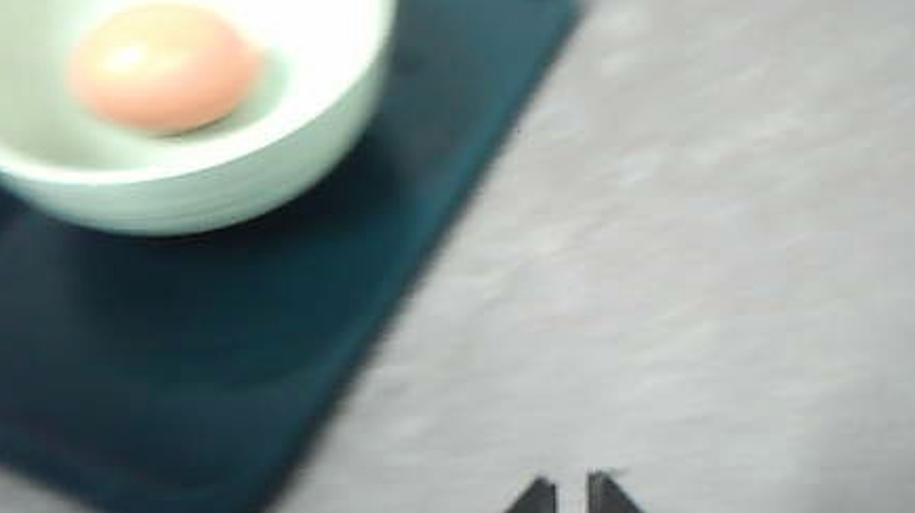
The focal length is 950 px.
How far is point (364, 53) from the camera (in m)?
0.29
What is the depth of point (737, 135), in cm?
35.6
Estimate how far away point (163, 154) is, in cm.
32.9
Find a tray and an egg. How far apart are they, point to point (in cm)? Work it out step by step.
Tray: pixel (156, 377), depth ≈ 28.7 cm
Egg: pixel (165, 66), depth ≈ 30.9 cm
Gap in the image plane ≈ 9.9 cm
Depth gap = 30.9 − 28.7 = 2.2 cm
Distance = √(gap in the image plane² + depth gap²) = √(9.9² + 2.2²) = 10.1 cm
